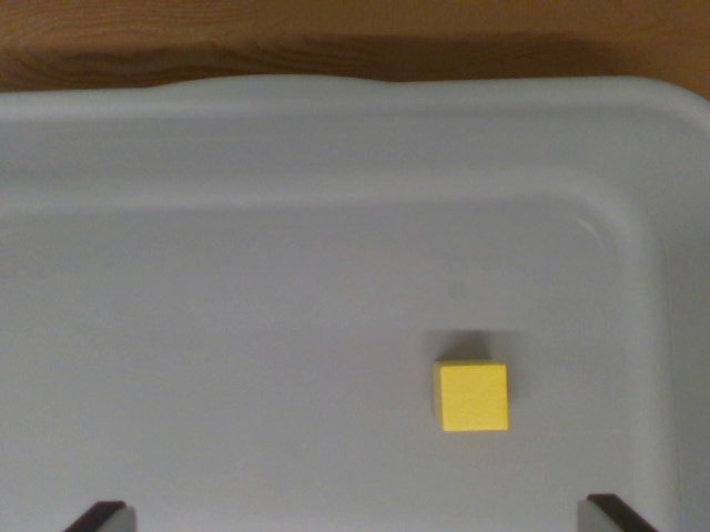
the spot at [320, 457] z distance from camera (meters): 0.49
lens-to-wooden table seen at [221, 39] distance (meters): 0.50
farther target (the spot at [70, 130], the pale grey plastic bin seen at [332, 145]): pale grey plastic bin seen at [332, 145]
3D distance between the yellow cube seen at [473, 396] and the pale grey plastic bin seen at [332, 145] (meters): 0.20
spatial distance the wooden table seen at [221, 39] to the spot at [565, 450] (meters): 0.39
